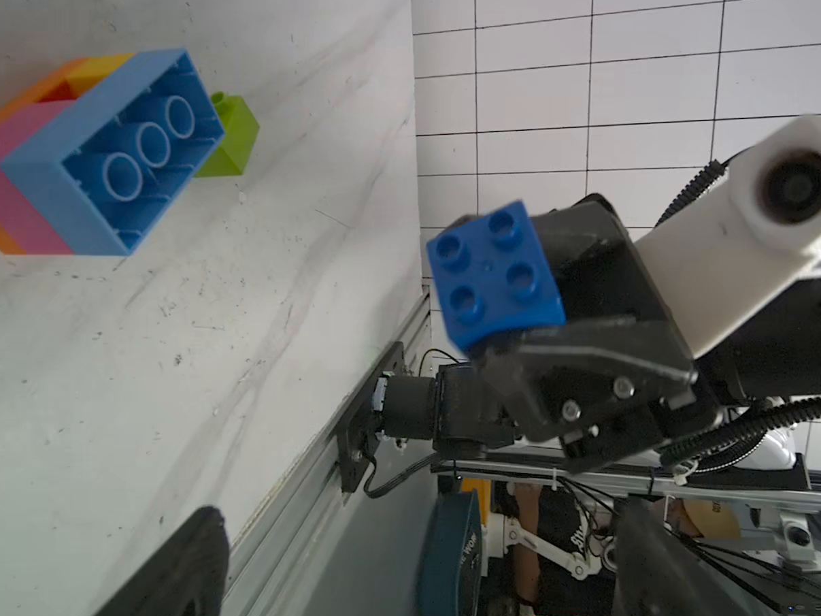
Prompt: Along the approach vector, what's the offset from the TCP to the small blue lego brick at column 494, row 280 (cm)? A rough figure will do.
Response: 5

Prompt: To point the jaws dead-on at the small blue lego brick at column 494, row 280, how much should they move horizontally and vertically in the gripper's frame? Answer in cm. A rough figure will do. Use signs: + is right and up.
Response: 2, 3

